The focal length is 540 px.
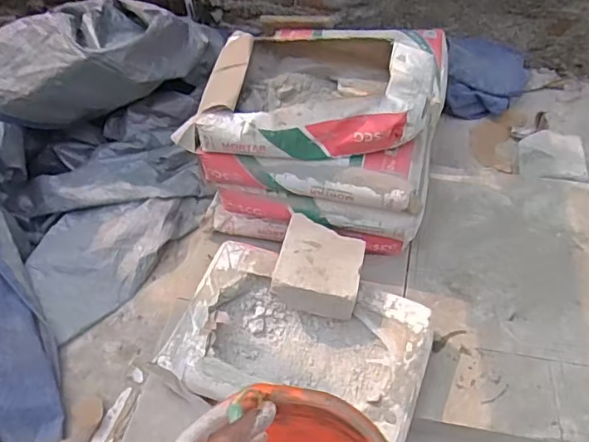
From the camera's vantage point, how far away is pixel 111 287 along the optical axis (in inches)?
65.55

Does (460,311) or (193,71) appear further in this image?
(193,71)

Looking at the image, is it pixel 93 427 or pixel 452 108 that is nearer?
pixel 93 427

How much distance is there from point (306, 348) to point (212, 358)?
23.9 centimetres

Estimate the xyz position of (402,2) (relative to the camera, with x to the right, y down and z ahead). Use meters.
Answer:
(0.399, -0.806, 2.000)

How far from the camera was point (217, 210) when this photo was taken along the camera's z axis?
1.53m

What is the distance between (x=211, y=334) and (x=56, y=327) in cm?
61.6

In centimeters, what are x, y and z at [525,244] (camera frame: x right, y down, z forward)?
(65.3, 6.7, 152.3)

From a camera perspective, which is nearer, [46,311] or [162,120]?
[46,311]

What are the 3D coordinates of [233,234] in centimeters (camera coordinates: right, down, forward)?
(-17.1, 3.9, 153.7)

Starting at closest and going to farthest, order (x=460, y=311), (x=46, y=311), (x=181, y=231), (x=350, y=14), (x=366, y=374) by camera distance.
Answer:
(x=366, y=374) → (x=460, y=311) → (x=46, y=311) → (x=181, y=231) → (x=350, y=14)

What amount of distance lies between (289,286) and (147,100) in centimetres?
98.3

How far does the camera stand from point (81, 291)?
166.8cm

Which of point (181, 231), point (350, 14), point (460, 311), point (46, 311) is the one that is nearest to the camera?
point (460, 311)

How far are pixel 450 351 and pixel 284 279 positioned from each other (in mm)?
471

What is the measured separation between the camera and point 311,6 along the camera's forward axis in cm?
207.6

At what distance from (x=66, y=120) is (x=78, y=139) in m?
0.14

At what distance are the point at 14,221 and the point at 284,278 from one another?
0.98m

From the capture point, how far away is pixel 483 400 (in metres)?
1.29

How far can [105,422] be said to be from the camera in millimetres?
1454

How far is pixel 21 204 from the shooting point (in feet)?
6.15

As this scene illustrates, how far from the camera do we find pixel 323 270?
1.26 metres

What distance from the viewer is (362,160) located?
1304 mm
